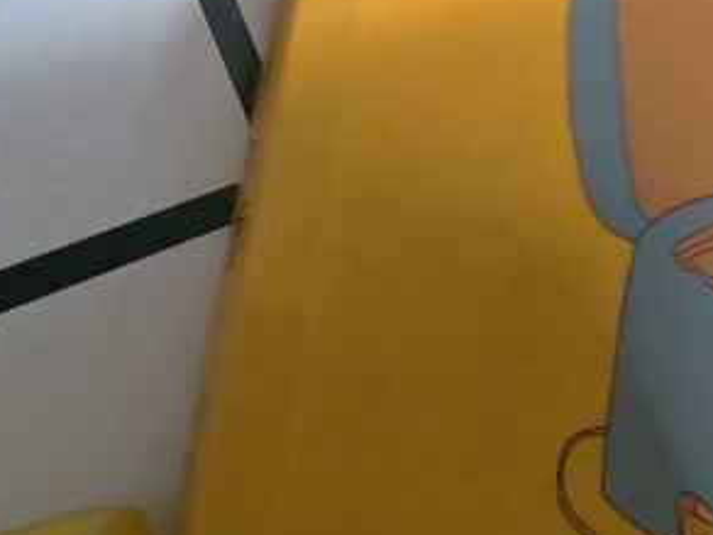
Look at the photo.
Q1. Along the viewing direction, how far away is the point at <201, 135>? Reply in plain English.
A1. The range from the camera to the point at <201, 135> is 10.4 cm.

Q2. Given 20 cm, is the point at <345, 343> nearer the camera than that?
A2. Yes.

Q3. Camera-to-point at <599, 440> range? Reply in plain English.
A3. From the viewpoint of this photo, the point at <599, 440> is 9.9 cm away.

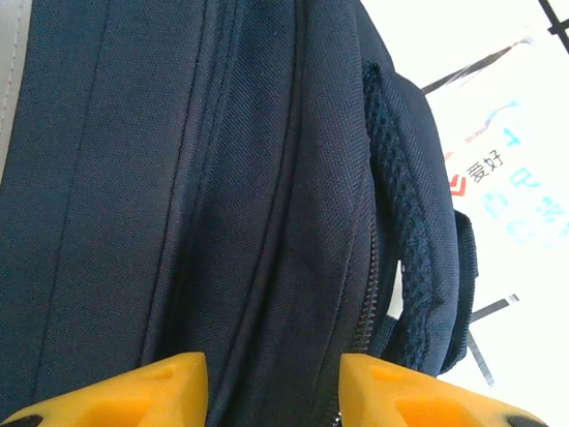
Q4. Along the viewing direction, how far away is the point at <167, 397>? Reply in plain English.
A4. The range from the camera to the point at <167, 397> is 6.9 cm.

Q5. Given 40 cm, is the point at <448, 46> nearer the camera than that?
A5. Yes.

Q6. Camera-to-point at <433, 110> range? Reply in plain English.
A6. From the viewpoint of this photo, the point at <433, 110> is 18.8 cm away.

